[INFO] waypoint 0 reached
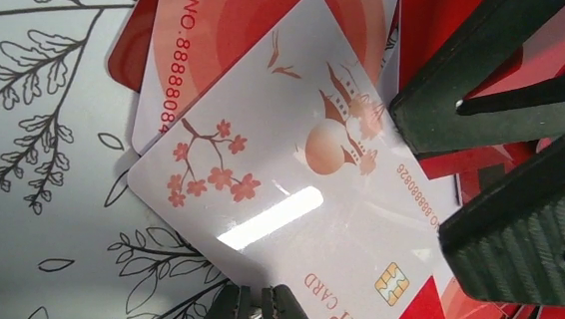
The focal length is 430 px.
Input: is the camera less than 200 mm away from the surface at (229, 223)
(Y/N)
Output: Y
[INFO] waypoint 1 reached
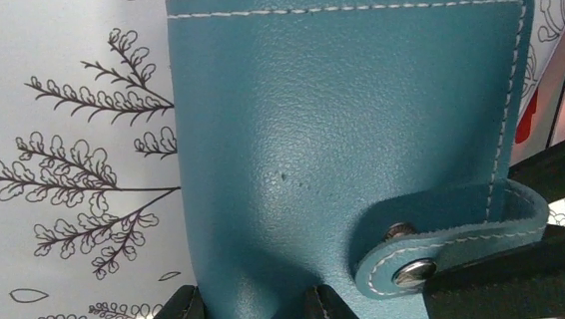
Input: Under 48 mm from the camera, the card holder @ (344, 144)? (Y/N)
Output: N
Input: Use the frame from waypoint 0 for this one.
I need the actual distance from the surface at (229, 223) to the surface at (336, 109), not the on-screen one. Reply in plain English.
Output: Straight line: 35 mm.
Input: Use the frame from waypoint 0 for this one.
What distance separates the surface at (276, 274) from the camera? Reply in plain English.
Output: About 99 mm.
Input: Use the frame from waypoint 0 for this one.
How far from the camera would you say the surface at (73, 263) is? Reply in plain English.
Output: The surface at (73, 263) sits about 75 mm away.
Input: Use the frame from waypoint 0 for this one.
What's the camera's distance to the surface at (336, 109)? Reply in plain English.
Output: Somewhere near 98 mm.
